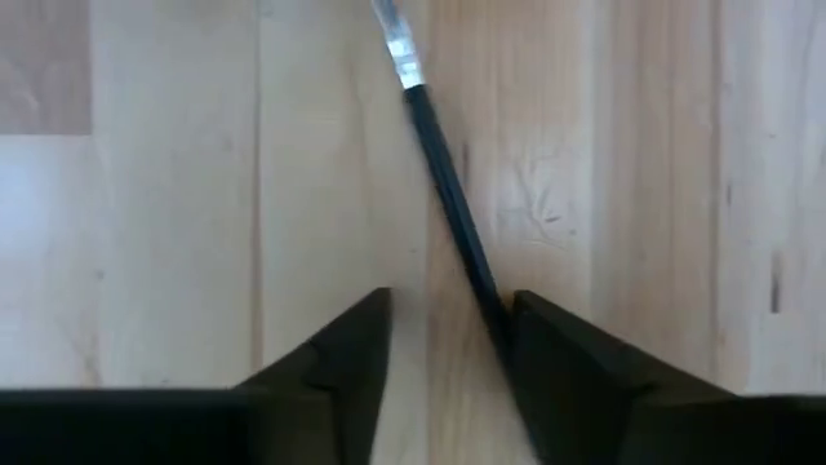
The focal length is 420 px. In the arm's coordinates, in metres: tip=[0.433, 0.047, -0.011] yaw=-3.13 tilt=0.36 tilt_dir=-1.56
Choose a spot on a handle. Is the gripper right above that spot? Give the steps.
Handle: pixel (466, 246)
Spot straight below the gripper: (453, 305)
Gap right in the picture ≈ 0.003 m
Gap up in the picture ≈ 0.016 m
Picture right, in the arm's axes = (cos(yaw), sin(yaw)) = (cos(-3.13), sin(-3.13)) = (-1.000, -0.012)
Picture up, in the arm's axes = (-sin(yaw), cos(yaw)) = (0.012, -1.000)
Move = gap right × picture right + gap up × picture up = 0.003 × (-1.000, -0.012) + 0.016 × (0.012, -1.000) = (-0.003, -0.016) m
New position = tip + move = (0.433, 0.047) + (-0.003, -0.016) = (0.430, 0.031) m
Distance to move = √((-0.003)² + (-0.016)²) = 0.016 m
Lined up (within 0.02 m)? 0.016 < 0.02, so yes
